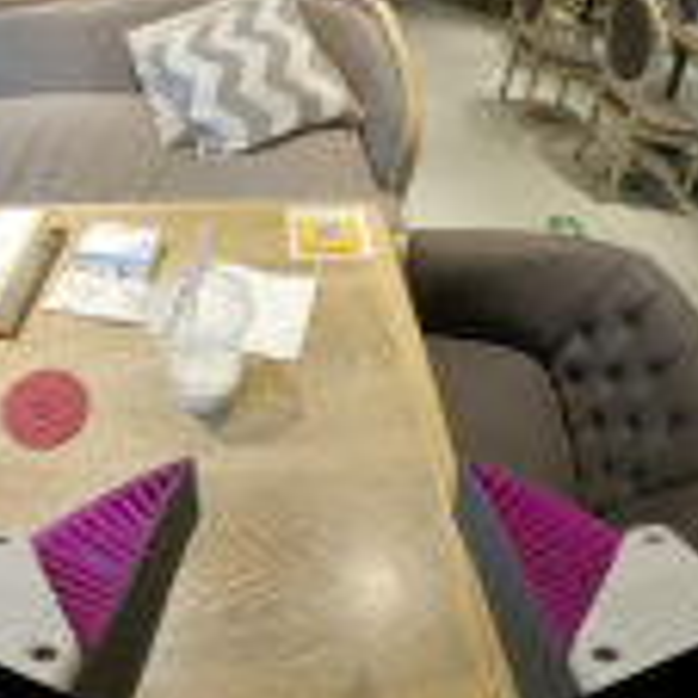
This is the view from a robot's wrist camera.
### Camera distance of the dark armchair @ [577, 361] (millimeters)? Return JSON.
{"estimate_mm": 820}

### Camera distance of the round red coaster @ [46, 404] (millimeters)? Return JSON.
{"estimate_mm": 439}

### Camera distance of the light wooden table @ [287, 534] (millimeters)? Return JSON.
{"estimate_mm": 399}

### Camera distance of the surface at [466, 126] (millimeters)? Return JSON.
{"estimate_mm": 2536}

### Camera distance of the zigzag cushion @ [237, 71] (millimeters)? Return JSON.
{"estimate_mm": 1106}

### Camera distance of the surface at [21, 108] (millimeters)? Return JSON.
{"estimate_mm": 1198}

